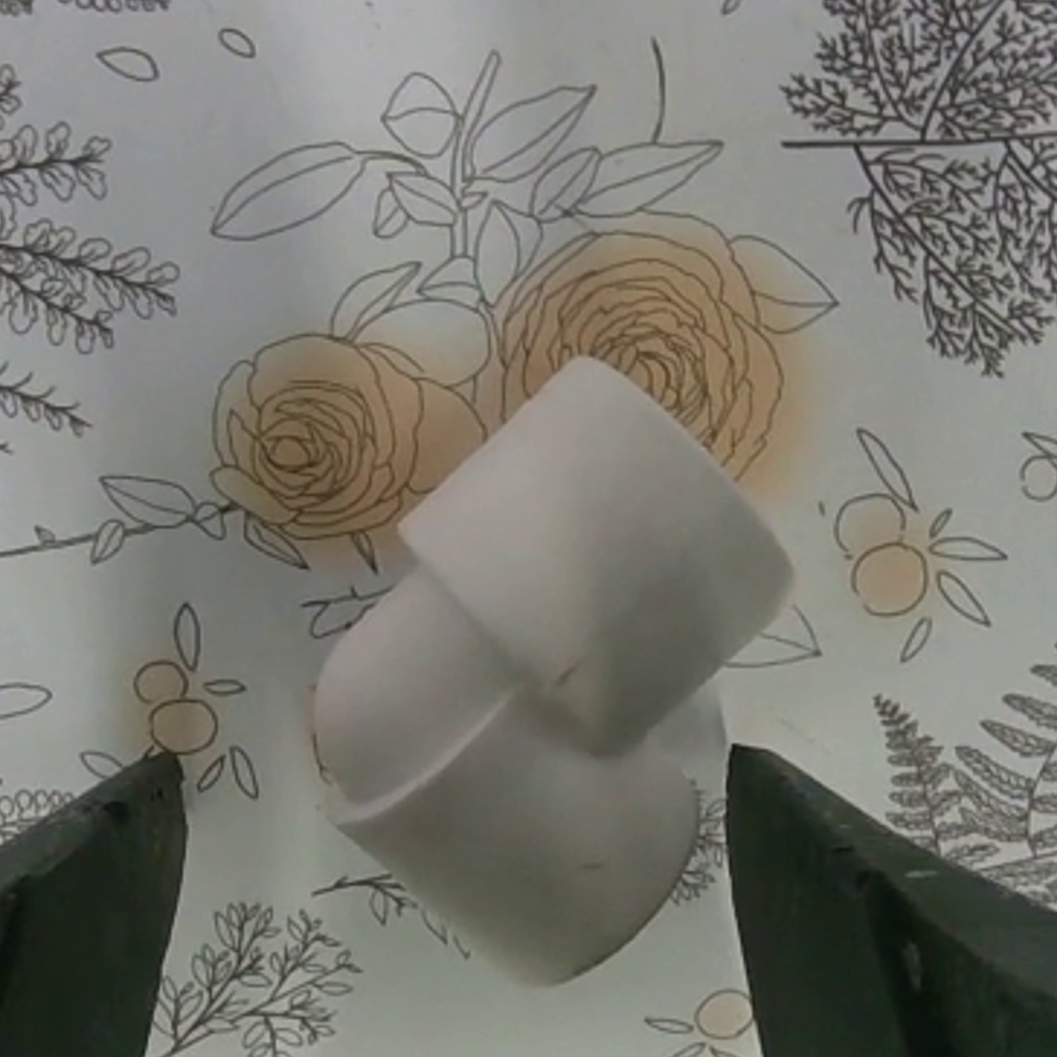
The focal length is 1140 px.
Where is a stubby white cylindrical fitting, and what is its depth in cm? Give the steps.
Pixel: (596, 538)
Endpoints: (497, 437), (713, 672)
Apparent size = sqrt((713 - 497)^2 + (672 - 437)^2) = 319 px
True size: about 3.4 cm
Distance = focal length * true size / apparent size = 1140 * 3.4 / 319 = 12.2 cm
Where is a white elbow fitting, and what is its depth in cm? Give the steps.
Pixel: (503, 704)
Endpoints: (396, 875), (729, 479)
Apparent size = sqrt((729 - 396)^2 + (875 - 479)^2) = 517 px
True size: about 5.5 cm
Distance = focal length * true size / apparent size = 1140 * 5.5 / 517 = 12.1 cm
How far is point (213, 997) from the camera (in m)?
0.159
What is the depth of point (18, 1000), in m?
0.095
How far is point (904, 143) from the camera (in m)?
0.144
